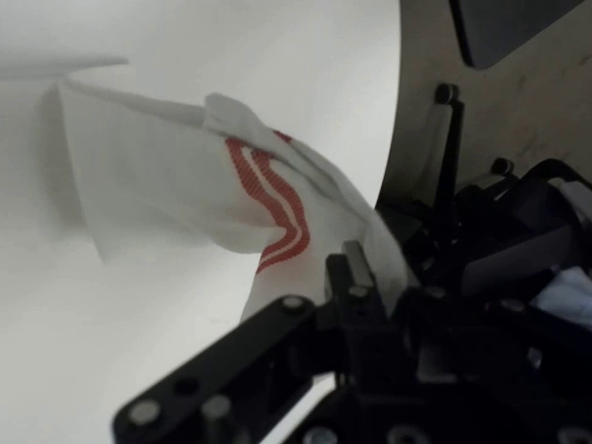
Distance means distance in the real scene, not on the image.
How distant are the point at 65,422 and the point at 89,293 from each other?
15.5 centimetres

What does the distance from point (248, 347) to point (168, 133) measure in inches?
5.25

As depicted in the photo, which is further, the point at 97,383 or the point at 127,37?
the point at 97,383

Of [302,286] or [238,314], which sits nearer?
[302,286]

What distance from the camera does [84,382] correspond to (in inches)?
17.73

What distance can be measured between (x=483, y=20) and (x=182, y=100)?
29.9 cm

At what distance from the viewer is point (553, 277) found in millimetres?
980

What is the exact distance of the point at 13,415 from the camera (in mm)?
436

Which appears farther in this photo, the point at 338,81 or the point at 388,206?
the point at 388,206

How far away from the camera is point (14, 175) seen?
13.85 inches

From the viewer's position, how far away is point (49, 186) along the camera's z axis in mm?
365

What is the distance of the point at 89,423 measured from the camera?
47.3cm

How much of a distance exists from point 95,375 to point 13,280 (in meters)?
0.132

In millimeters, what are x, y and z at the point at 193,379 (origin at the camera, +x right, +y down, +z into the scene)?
(-21, 33, 94)

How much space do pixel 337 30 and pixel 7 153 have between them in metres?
0.289

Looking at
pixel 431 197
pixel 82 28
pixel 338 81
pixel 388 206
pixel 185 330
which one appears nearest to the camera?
pixel 82 28

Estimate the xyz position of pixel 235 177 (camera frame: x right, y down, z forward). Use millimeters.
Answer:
(-27, -20, 200)

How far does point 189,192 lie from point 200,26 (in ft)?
0.667

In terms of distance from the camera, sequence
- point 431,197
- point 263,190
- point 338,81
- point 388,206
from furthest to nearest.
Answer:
point 431,197
point 388,206
point 338,81
point 263,190

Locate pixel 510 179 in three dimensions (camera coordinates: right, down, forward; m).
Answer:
(0.682, -0.137, 1.460)

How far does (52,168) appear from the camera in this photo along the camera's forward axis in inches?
14.19

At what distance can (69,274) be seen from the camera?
40.1 cm

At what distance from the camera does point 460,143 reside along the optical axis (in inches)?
56.10
